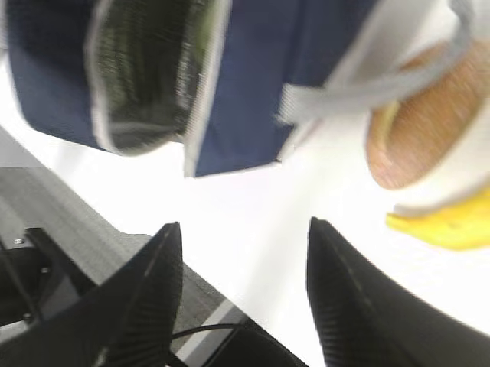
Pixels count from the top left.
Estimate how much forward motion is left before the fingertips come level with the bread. 0.133 meters.
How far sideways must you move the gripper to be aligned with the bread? 0.115 meters right.
